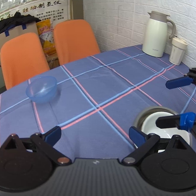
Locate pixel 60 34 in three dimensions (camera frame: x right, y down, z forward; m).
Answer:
(-0.297, -0.501, 0.746)

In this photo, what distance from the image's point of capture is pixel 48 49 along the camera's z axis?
102.2cm

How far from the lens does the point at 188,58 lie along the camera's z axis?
45.3 cm

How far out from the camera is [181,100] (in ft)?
1.005

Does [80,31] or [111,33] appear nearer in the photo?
[80,31]

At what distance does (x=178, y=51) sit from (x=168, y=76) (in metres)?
0.192

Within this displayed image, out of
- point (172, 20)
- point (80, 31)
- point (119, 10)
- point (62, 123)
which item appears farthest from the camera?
point (80, 31)

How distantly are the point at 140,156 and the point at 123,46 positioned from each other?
959 mm

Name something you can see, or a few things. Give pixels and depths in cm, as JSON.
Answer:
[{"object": "translucent blue bowl", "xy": [41, 90], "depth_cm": 34.7}, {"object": "lidded cup", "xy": [178, 51], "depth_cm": 43.0}, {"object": "white bowl", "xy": [150, 125], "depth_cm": 21.5}, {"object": "steel bowl", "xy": [139, 119], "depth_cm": 21.4}, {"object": "cream thermos jug", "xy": [156, 34], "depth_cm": 45.7}]

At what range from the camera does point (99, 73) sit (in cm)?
40.7

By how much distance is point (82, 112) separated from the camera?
0.925 ft

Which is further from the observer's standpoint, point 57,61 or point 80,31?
point 57,61

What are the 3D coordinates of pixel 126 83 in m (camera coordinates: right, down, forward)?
(0.096, -0.049, 0.364)

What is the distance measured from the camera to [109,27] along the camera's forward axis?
0.889 metres

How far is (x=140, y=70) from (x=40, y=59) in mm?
667

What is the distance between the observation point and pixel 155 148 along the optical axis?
0.257 feet

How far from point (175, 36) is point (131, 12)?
405 mm

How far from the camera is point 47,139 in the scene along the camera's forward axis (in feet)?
0.334
